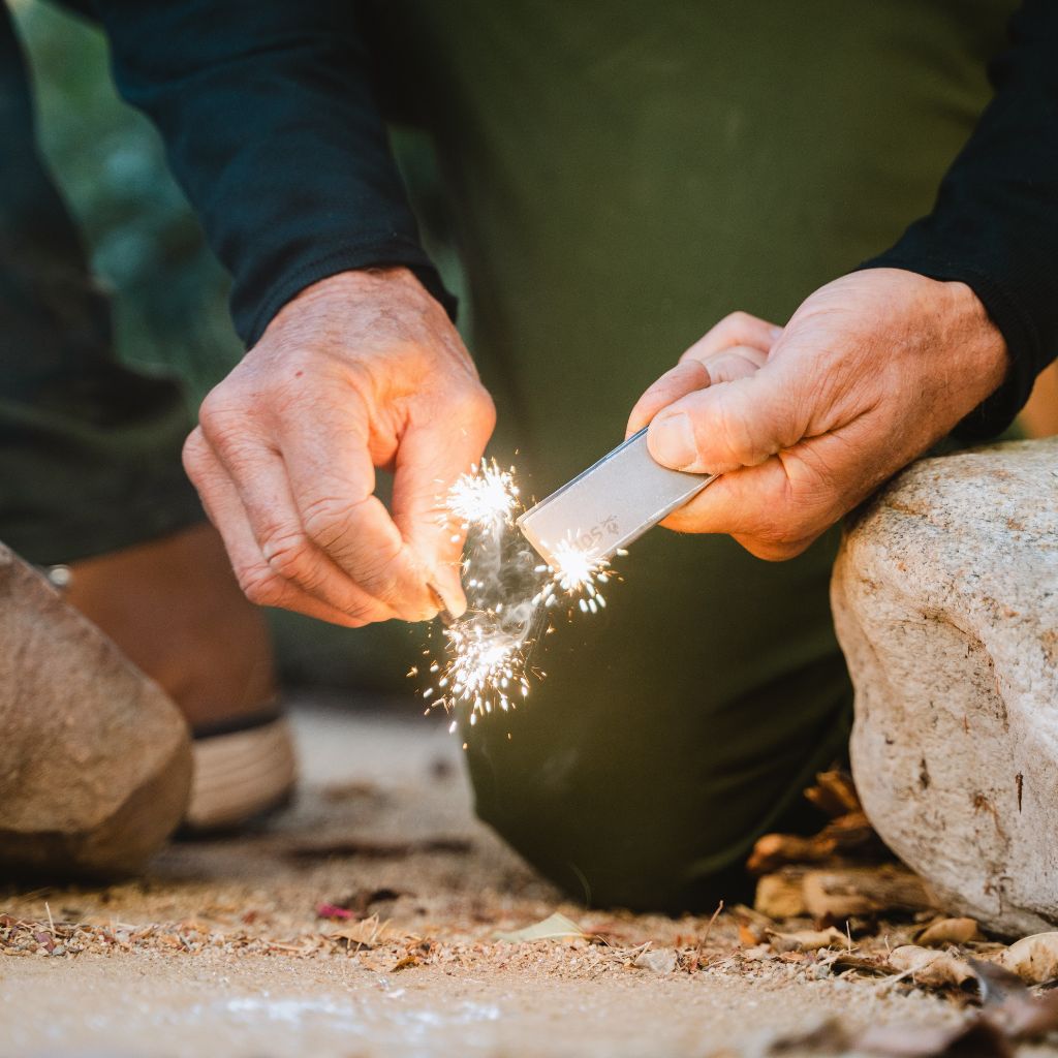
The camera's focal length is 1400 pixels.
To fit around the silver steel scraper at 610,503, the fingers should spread 3.3cm.
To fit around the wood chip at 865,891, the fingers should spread 2.1cm.
